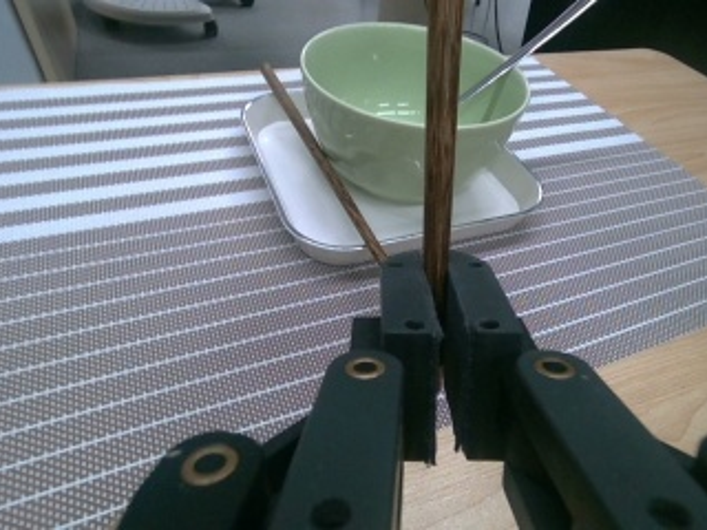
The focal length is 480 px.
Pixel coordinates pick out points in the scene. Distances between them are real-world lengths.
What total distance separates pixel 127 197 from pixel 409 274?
0.21m

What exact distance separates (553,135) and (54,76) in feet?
4.49

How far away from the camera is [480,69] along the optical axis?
0.928ft

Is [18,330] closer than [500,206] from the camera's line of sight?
Yes

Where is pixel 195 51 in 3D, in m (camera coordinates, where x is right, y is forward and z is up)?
(-0.543, 1.685, 0.737)

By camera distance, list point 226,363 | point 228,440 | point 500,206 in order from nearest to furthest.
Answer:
point 228,440 < point 226,363 < point 500,206

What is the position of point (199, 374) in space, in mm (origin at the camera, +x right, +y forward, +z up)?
(-61, 194, -44)

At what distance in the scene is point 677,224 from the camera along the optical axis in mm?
290

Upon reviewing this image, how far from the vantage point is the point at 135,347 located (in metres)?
0.20

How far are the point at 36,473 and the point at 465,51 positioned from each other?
29.2 centimetres

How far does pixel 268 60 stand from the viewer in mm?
1699

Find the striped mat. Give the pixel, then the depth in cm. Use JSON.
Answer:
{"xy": [113, 255], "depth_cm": 23.4}

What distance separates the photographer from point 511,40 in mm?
1619

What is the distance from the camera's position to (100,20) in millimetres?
1780

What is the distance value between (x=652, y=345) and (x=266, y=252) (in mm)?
194

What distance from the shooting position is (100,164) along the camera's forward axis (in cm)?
28.0

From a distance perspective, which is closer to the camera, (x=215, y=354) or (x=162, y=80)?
(x=215, y=354)

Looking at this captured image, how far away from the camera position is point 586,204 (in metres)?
0.30

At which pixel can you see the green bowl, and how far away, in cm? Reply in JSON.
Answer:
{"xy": [414, 93], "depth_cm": 30.2}

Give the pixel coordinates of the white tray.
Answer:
(290,193)
